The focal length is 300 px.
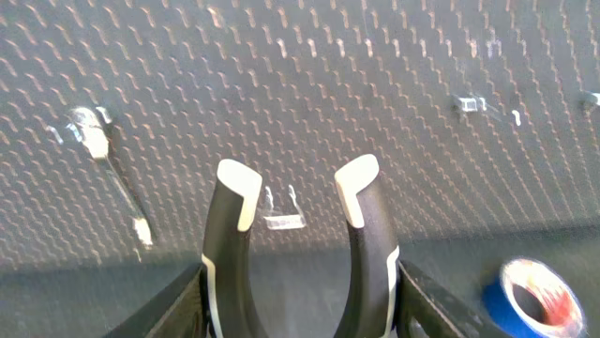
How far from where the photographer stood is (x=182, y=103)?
0.282 m

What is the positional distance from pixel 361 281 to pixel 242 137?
0.248 metres

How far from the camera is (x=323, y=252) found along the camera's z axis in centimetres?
43.8

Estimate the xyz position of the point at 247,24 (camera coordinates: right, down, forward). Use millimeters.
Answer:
(-37, -116, 244)

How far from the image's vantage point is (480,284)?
0.427 m

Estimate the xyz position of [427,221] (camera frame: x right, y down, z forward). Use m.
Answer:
(0.205, 0.078, 0.462)

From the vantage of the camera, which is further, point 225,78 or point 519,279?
point 519,279

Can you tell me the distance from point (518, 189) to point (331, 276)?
0.978 feet

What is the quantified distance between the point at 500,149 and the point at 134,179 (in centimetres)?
43.6

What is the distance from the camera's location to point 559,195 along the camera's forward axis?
45.7 cm

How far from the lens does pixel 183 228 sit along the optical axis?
0.401 metres

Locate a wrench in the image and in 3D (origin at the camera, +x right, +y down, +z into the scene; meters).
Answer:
(110, 174), at (-0.197, 0.005, 0.324)

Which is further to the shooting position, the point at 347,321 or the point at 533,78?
the point at 533,78

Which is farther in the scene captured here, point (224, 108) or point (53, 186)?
point (53, 186)

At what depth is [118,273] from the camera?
0.394 metres

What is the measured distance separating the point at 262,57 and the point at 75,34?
144mm

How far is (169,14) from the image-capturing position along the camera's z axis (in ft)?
0.757

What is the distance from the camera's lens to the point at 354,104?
30.9 centimetres
